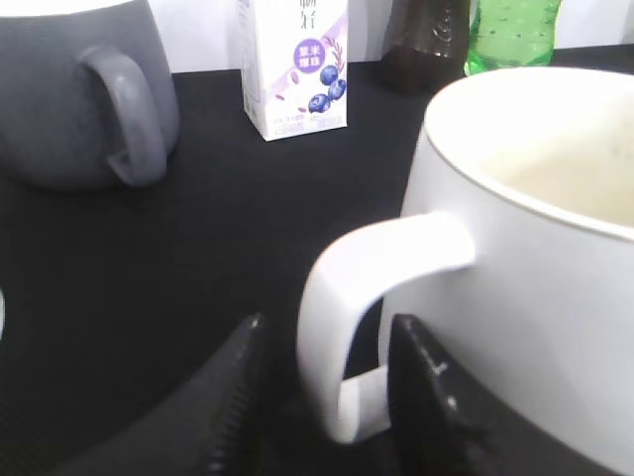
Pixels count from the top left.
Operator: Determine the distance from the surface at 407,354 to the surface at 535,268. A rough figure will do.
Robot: ~3 cm
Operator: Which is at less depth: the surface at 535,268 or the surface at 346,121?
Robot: the surface at 535,268
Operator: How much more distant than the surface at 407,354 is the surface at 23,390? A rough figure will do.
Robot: ~5 cm
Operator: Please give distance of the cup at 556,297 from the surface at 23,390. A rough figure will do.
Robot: ~15 cm
